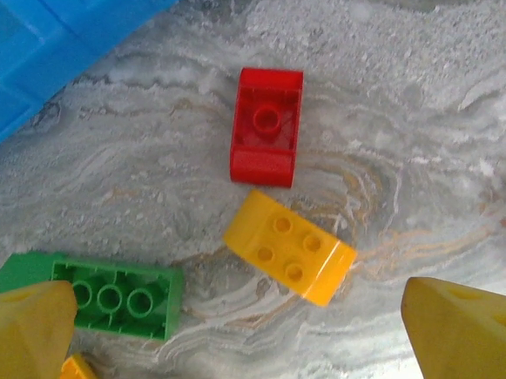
To be centred horizontally in the shot, must the green brick located at (115, 299) move to the right or to the left?

right

The green brick located at (115, 299) doesn't move. Which way, right or left, does the yellow brick located at (290, 260) need to travel in the image to reach it?

left

Which vertical direction in the image leads the gripper toward the green brick located at (115, 299)?

down

